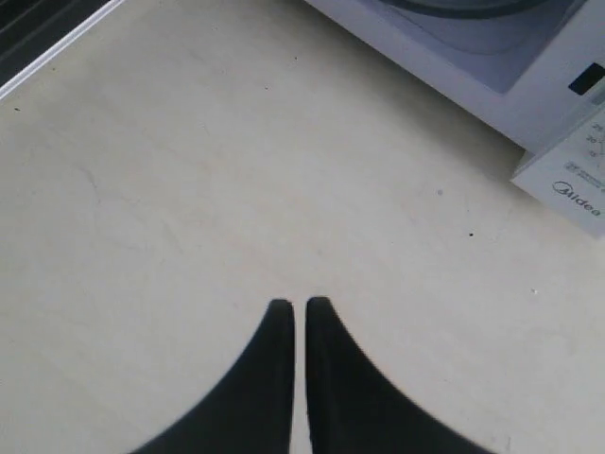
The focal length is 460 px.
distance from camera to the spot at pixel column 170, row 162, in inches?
14 inches
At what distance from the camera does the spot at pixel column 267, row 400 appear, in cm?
7 centimetres
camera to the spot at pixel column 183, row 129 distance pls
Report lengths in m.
0.36 metres
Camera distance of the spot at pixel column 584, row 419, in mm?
312 millimetres
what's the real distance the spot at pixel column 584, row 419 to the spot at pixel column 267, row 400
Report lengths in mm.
328 millimetres
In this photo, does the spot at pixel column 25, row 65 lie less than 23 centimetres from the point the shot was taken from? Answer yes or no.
No
